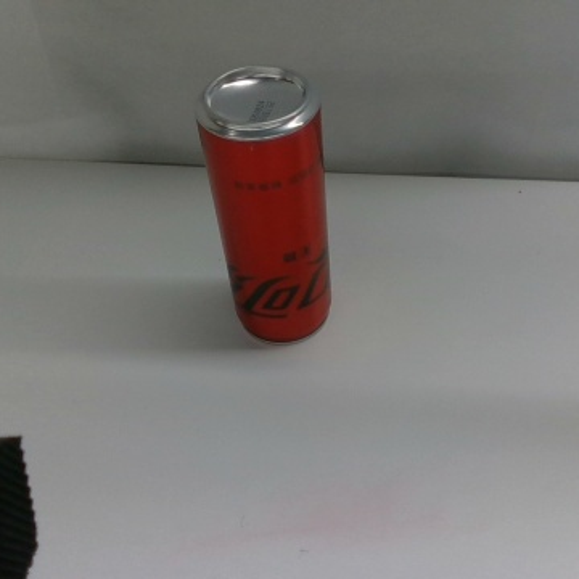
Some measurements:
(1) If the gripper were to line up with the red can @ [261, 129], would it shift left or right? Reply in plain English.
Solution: The red can is positioned to the gripper's left.
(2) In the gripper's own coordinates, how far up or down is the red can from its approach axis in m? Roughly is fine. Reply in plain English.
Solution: Viewed through the wrist-mounted camera, the red can is displaced vertically from the gripper's boresight by 0.03 m up.
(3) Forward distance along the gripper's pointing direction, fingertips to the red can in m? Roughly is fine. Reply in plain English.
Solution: The fingertips would come level with the red can after a forward move of 0.22 m.
